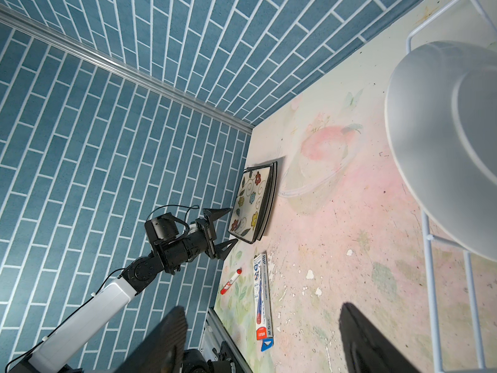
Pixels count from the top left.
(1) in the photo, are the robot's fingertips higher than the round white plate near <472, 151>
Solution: No.
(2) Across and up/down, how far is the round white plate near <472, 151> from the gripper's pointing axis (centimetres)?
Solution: Go 14.6 cm to the right and 4.9 cm up.
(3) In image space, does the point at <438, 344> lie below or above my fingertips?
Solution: In the image, the point at <438, 344> is below the fingertips.
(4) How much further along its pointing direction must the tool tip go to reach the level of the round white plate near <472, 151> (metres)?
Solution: 0.076 m.
